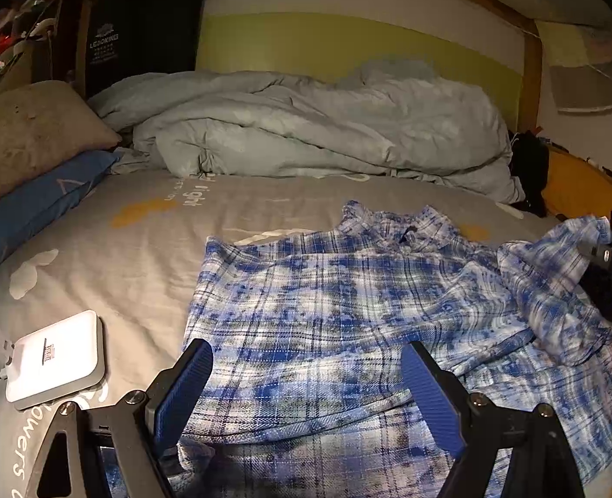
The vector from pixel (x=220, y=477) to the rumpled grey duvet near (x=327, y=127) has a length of 0.63 metres.
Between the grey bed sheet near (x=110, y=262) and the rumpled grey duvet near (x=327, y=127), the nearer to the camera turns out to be the grey bed sheet.
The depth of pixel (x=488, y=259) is 0.34 metres.
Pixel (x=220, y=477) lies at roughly 0.11 metres from the camera.
